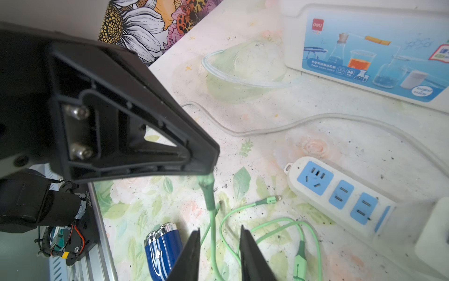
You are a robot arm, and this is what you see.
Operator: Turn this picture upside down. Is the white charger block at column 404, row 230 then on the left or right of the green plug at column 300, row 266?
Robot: left
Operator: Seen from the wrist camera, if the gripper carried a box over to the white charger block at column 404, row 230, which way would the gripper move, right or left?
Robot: right
